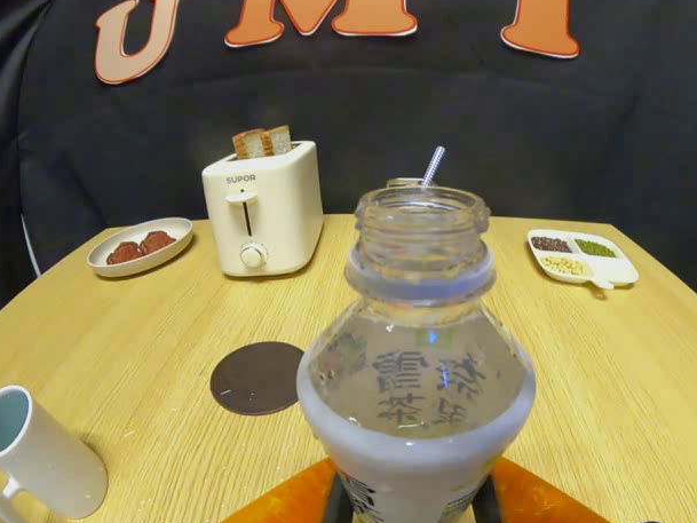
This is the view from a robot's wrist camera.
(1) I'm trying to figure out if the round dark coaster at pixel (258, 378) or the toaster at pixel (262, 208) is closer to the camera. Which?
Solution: round dark coaster
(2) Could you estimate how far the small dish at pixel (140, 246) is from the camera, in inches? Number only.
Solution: 22.3
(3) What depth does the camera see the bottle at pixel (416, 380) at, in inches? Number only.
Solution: 2.9
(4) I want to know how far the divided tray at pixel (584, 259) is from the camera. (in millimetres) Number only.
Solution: 439
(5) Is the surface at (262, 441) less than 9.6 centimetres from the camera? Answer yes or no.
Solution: no
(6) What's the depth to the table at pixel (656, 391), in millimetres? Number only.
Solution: 218
